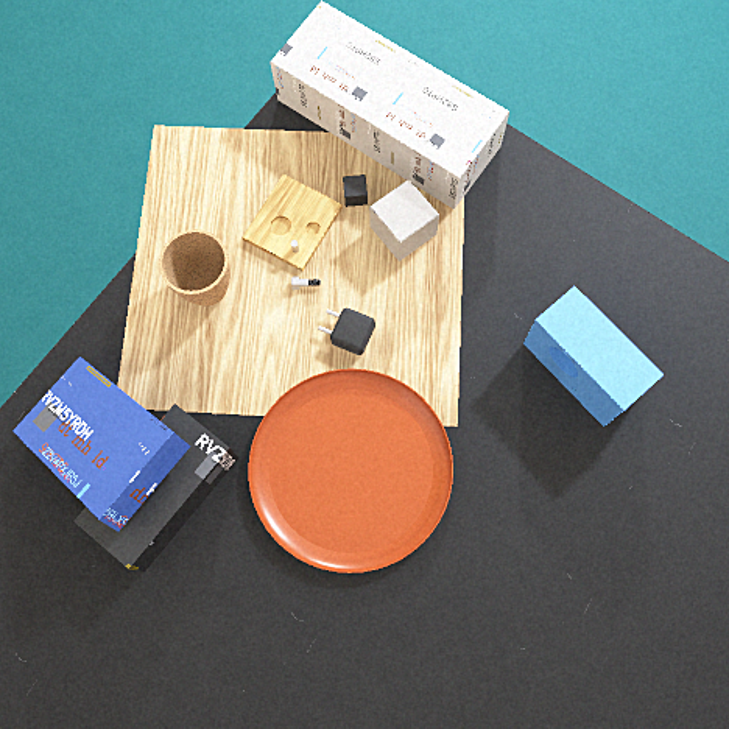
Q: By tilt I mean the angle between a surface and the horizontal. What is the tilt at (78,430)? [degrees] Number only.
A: 28
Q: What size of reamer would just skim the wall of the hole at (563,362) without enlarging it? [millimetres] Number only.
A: 37
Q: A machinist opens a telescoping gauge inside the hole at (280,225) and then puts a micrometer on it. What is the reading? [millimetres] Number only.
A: 22
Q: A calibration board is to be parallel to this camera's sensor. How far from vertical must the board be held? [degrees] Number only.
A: 74
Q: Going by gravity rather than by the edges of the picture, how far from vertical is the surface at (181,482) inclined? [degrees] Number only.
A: 90
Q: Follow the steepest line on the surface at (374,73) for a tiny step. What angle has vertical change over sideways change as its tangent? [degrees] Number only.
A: 0
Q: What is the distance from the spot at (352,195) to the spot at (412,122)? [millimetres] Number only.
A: 93
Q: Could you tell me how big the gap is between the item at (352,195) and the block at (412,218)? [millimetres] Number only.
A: 21
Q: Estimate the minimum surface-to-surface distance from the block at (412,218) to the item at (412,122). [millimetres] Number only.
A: 19
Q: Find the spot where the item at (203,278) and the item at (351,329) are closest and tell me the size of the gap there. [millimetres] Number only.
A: 97
